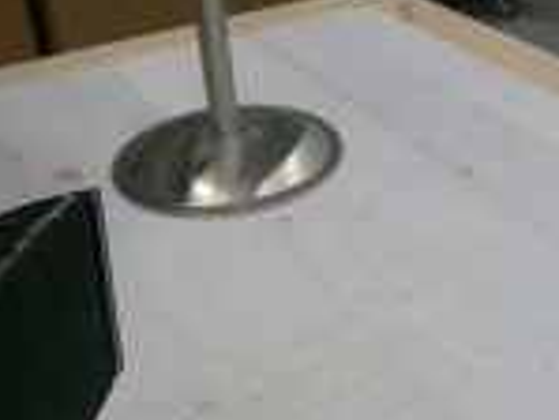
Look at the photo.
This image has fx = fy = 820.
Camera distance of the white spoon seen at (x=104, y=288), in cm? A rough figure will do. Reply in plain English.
I can't see the white spoon here.
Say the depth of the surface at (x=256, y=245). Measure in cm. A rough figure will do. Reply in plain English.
The depth of the surface at (x=256, y=245) is 45 cm.
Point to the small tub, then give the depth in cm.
I can't find the small tub in this picture.
